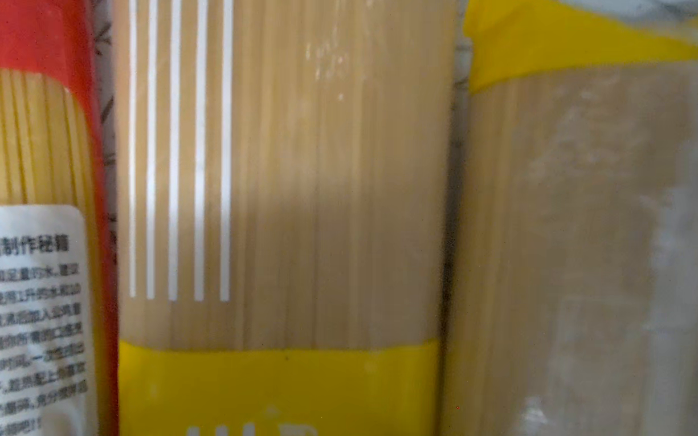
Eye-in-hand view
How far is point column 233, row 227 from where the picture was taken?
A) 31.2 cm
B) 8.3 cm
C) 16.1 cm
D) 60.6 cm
B

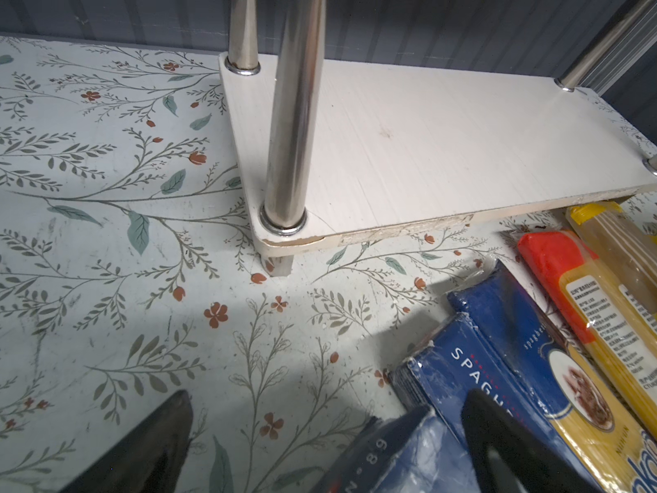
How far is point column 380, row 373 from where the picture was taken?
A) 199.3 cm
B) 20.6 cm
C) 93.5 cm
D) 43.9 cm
B

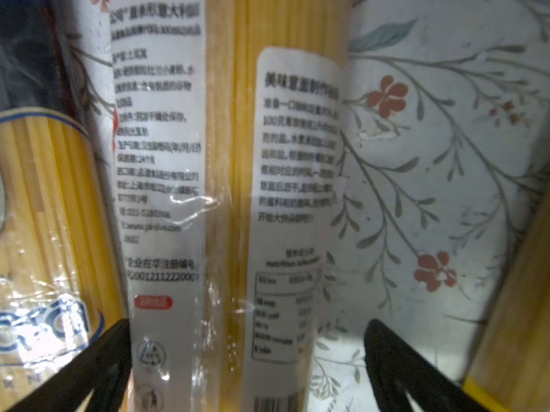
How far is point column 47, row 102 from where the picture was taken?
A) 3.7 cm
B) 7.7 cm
B

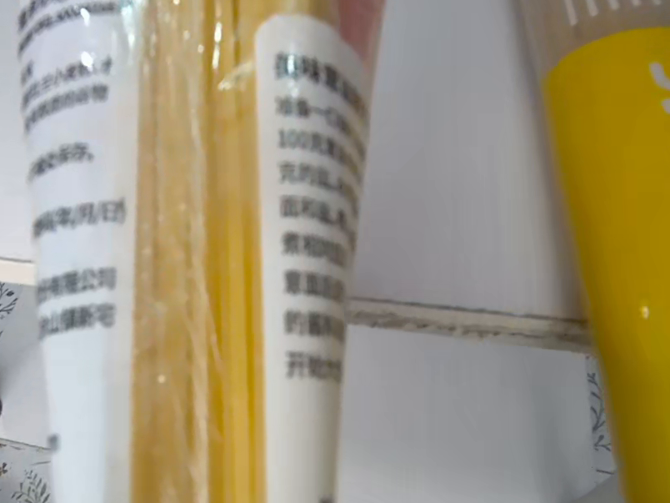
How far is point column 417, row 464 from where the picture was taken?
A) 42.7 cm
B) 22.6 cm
A

